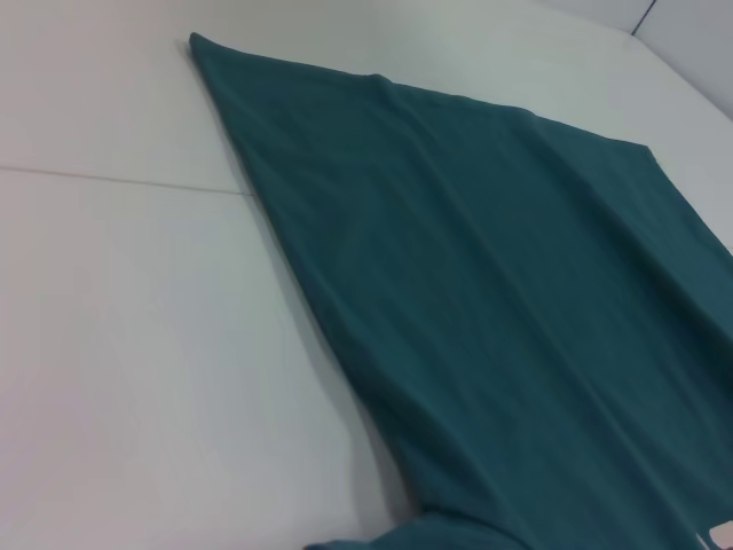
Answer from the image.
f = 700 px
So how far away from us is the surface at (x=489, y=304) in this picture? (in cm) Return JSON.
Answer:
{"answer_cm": 45.8}
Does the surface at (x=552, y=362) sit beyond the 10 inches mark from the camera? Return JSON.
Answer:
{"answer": true}
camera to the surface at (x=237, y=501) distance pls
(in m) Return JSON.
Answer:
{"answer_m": 0.286}
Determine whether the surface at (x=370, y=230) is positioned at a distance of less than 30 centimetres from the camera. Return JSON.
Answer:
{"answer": false}
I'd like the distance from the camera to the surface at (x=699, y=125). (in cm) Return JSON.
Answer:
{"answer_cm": 99.2}
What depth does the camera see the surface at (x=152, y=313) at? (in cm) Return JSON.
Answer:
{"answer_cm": 34.1}
